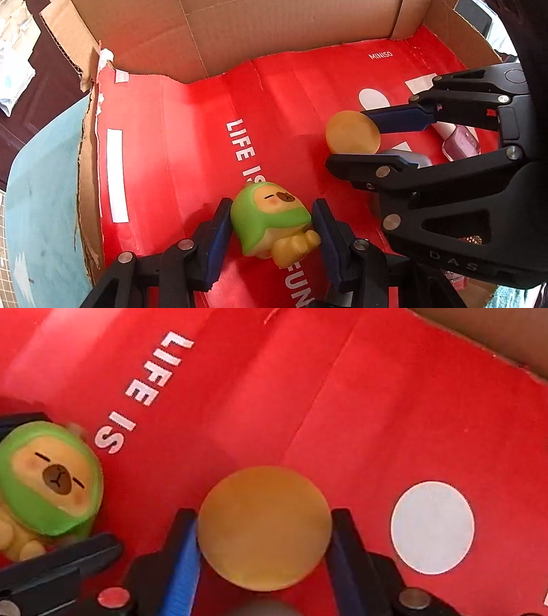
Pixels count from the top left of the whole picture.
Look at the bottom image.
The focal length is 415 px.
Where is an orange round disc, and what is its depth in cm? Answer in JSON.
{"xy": [264, 527], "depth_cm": 11.0}
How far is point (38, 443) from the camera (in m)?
0.12
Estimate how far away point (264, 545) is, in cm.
10.8
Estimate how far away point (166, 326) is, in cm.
16.6
